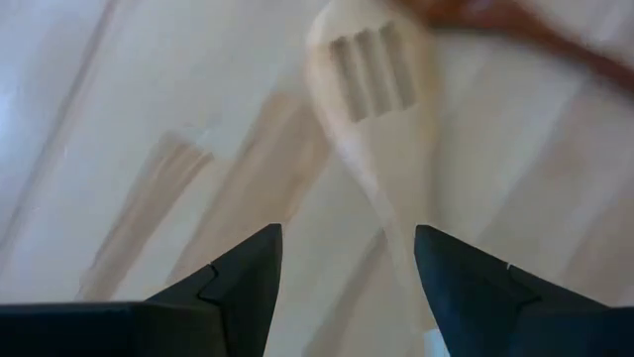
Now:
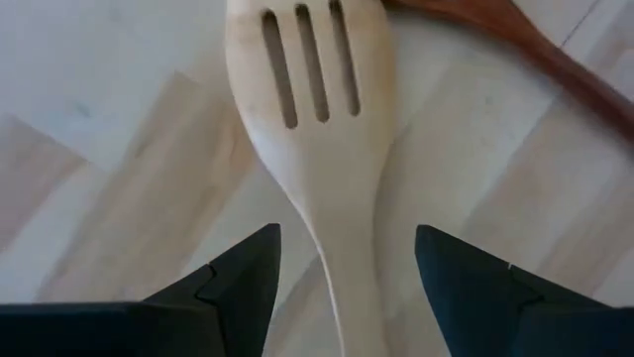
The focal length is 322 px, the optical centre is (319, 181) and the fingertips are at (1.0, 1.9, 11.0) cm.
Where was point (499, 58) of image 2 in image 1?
[524, 53]
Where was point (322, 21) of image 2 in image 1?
[376, 42]
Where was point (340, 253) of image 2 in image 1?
[401, 223]
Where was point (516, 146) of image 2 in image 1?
[547, 127]
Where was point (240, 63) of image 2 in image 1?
[317, 81]
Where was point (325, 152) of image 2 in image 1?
[382, 140]
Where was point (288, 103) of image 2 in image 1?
[353, 105]
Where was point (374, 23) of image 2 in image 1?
[414, 39]
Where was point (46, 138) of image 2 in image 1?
[186, 143]
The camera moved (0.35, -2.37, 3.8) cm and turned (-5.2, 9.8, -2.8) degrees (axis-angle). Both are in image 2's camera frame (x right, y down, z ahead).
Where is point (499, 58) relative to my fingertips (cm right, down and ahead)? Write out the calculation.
Match in image 1: (524, 53)
Lens distortion: small
Corrected for the turn = (524, 53) rotated by (5.2, -9.8, 2.8) degrees = (466, 40)
Parallax in x = 466 - 499 = -33 px
Pixels from centre = 466 - 319 = 147 px
Depth = (focal length * move right - pixels from centre * move ahead) / parallax = (322 * 0.35 - 147 * 3.8) / (-33) = (112.7 - 558.6) / (-33) = -445.9 / (-33) = 13.5 cm
Right of the camera = (x - centre x) * depth / focal length = (499 - 319) * 13.5 / 322 = 7.5 cm
Down from the camera = (y - centre y) * depth / focal length = (58 - 181) * 13.5 / 322 = -5.2 cm
Offset = (right, down, depth) - fingertips = (7.5, -5.2, 13.5) - (1.0, 1.9, 11.0) = (6.5, -7.1, 2.5) cm
Between the fingers? no
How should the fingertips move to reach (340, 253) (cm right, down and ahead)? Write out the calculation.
Match in image 1: (401, 223)
Lens distortion: small
Corrected for the turn = (401, 223) rotated by (5.2, -9.8, 2.8) degrees = (342, 195)
Parallax in y = 195 - 253 = -58 px
Pixels from centre = 195 - 181 = 14 px
Depth = (focal length * move down - pixels from centre * move ahead) / parallax = (322 * (-2.37) - 14 * 3.8) / (-58) = (-763.14 - 53.2) / (-58) = -816.34 / (-58) = 14.1 cm
Right of the camera = (x - centre x) * depth / focal length = (340 - 319) * 14.1 / 322 = 0.9 cm
Down from the camera = (y - centre y) * depth / focal length = (253 - 181) * 14.1 / 322 = 3.2 cm
Offset = (right, down, depth) - fingertips = (0.9, 3.2, 14.1) - (1.0, 1.9, 11.0) = (-0.1, 1.3, 3.1) cm
Between the fingers? no
